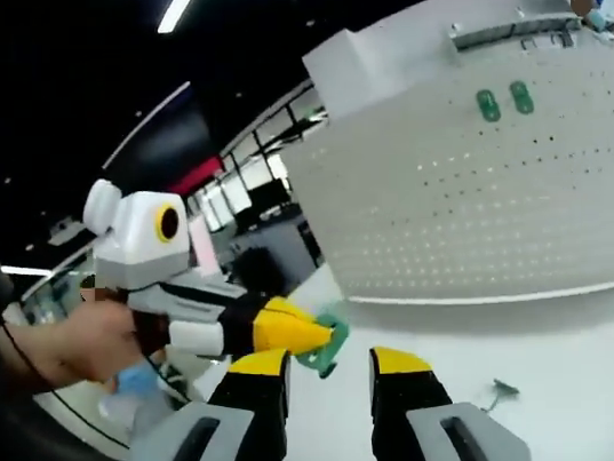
Between point (244, 233) and point (504, 287), the greater distance from the camera belongs to point (244, 233).
Point (453, 193) lies at a distance from point (244, 233) of about 2817 millimeters.
The camera sees point (453, 193) at a depth of 301 millimeters.
A straight line from point (393, 114) to point (504, 287) would be 331 millimeters long.
Point (309, 192) is at a depth of 486 millimeters.
